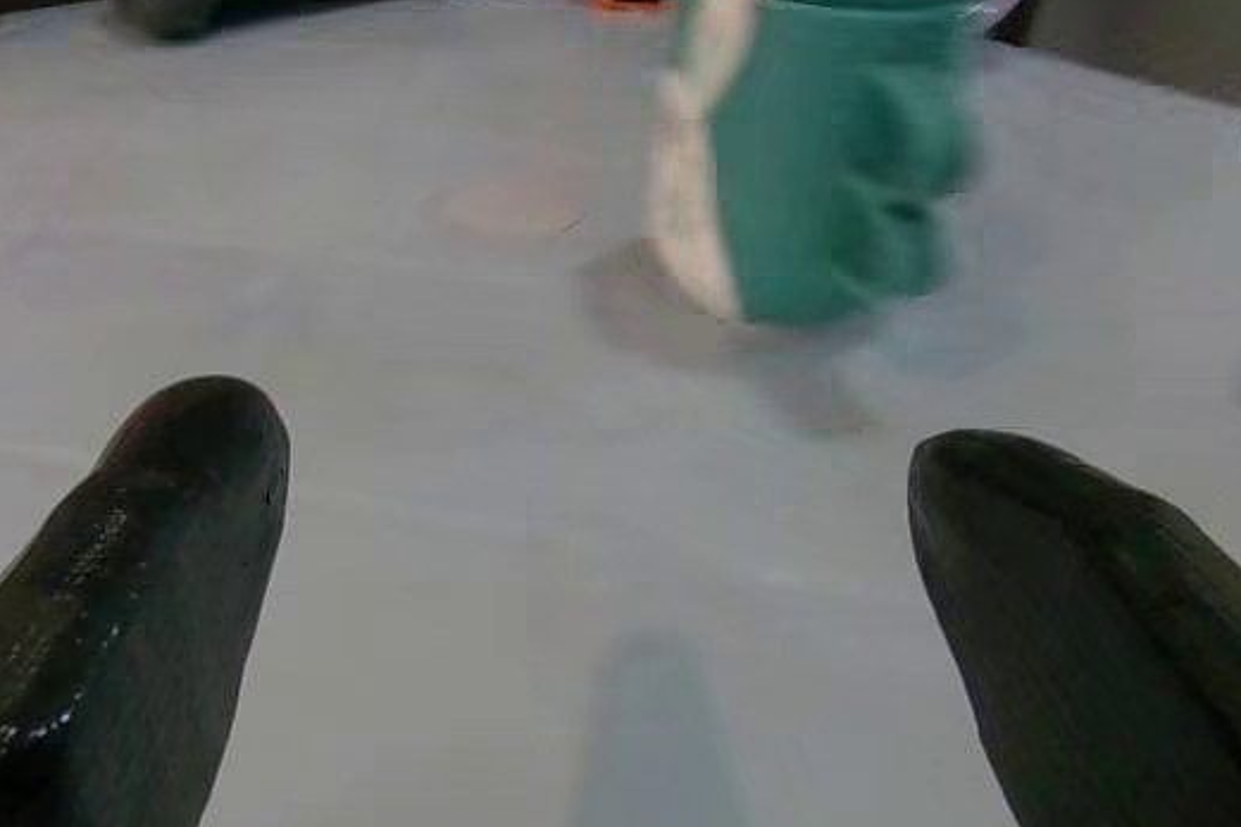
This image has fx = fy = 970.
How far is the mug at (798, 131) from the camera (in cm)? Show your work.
Real span ≈ 8.2 cm
Opposite edges: (656, 121), (975, 145)
Span in the image = √((975 - 656)² + (145 - 121)²) = 320 px
Depth = focal length × real span / span in the image = 970 × 8.2 / 320 = 24.9 cm
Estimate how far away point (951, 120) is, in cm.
22.9
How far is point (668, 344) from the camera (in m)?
0.277
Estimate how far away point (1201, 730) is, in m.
0.062
